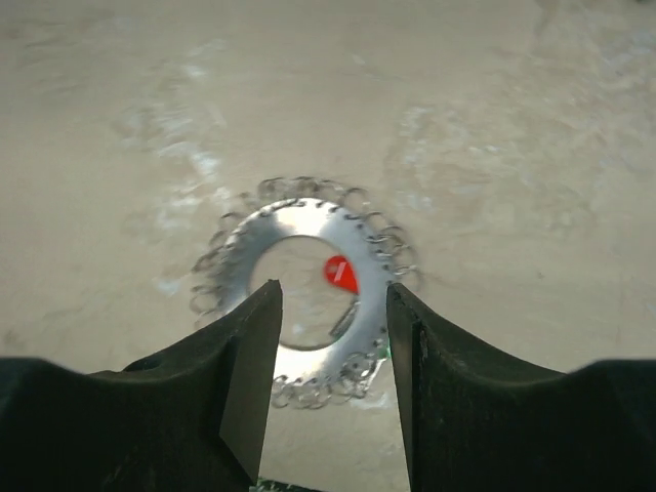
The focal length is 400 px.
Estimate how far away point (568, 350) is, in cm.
27.1
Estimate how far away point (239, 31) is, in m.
0.302
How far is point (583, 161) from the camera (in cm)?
26.4
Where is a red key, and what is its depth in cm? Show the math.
Location: (338, 272)
Edges: (331, 257), (346, 289)
Span in pixels = √((346 − 331)² + (289 − 257)²) = 35 px
Physical span ≈ 2.5 cm
Distance = focal length × physical span ÷ span in pixels = 400 × 2.5 ÷ 35 = 28.6 cm
